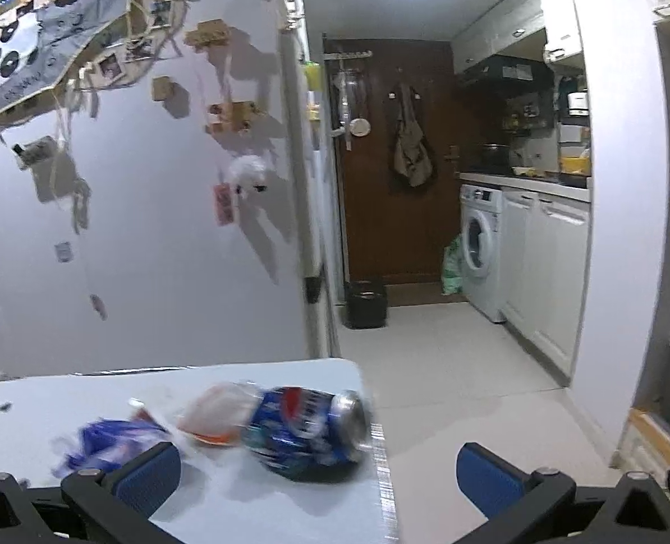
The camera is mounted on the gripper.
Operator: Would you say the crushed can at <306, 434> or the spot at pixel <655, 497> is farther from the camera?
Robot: the crushed can at <306, 434>
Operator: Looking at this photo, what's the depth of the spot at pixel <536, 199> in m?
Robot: 1.869m
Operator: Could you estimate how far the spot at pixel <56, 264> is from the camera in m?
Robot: 1.030m
